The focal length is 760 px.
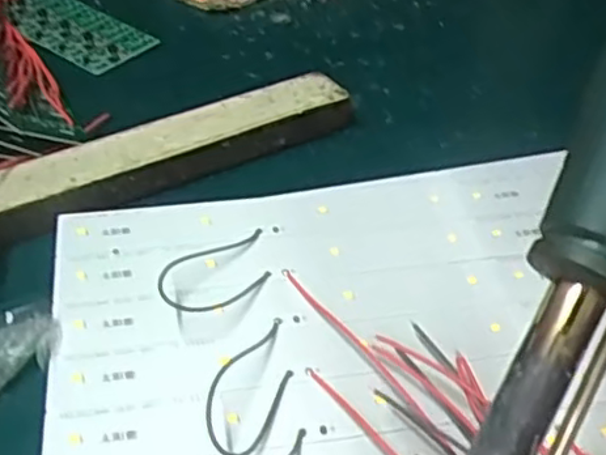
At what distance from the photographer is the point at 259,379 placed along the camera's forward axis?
0.25 meters

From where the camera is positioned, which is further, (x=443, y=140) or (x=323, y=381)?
(x=443, y=140)

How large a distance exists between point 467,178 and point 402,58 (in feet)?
0.42

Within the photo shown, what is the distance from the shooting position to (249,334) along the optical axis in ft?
0.87

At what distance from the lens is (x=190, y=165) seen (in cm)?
33.7

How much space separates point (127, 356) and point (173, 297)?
0.097ft

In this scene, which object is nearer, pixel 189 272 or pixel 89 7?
pixel 189 272

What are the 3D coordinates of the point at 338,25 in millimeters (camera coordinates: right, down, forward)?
(21, -122, 458)

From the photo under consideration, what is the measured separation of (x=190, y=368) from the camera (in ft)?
0.83

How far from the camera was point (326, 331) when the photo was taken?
0.27m

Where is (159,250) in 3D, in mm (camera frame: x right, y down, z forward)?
(-55, 9, 292)

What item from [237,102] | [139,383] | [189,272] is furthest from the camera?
[237,102]

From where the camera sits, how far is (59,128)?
33.9cm

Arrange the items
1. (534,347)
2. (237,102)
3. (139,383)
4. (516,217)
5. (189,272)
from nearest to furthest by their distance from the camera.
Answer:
(534,347), (139,383), (189,272), (516,217), (237,102)

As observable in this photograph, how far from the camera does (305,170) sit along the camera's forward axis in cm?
34.4

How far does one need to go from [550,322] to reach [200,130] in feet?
0.68

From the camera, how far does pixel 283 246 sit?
0.30 metres

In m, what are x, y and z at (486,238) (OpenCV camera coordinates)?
(0.073, 0.004, 0.306)

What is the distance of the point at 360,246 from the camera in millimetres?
302

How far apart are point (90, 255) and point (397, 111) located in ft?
0.59

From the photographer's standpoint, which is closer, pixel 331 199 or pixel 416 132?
pixel 331 199

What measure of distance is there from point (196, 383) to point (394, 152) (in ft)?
0.53

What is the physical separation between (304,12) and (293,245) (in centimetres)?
22.3
